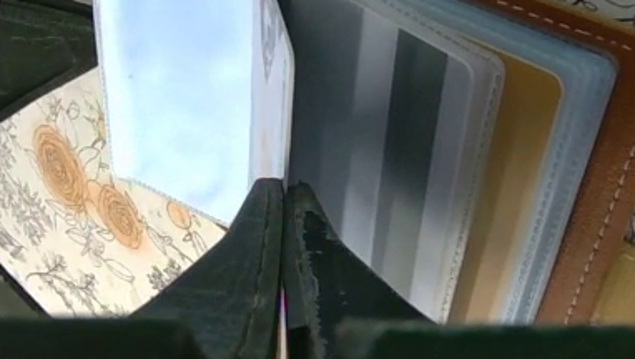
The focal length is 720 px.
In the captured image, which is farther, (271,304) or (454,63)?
(454,63)

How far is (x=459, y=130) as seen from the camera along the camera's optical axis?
0.451 feet

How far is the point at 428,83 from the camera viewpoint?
0.455ft

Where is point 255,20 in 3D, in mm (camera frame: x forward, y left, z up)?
(171, 15, 39)

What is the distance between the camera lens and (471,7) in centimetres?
13.7

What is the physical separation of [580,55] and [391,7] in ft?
0.12

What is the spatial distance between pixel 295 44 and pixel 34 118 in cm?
17.3

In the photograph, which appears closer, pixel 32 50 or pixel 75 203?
pixel 32 50

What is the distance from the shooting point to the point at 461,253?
0.499ft

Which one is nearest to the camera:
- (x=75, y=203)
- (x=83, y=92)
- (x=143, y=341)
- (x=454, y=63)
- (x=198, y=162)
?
(x=143, y=341)

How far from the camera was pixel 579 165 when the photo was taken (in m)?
0.13

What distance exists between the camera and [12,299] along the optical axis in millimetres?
410

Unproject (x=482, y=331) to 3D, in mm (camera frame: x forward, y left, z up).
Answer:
(34, -8, -7)

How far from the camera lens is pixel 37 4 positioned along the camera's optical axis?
0.680 feet

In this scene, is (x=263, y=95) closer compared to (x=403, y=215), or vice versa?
(x=403, y=215)

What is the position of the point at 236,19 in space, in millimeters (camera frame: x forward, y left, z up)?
(175, 20, 40)

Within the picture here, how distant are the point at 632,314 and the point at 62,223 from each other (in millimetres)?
247

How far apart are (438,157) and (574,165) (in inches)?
1.02

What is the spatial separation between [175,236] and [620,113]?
168 mm

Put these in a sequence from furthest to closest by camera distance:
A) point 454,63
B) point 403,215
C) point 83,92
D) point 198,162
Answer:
1. point 83,92
2. point 198,162
3. point 403,215
4. point 454,63

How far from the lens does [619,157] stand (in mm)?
129

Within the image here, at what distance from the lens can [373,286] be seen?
0.09 m

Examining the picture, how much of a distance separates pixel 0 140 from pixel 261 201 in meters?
0.24
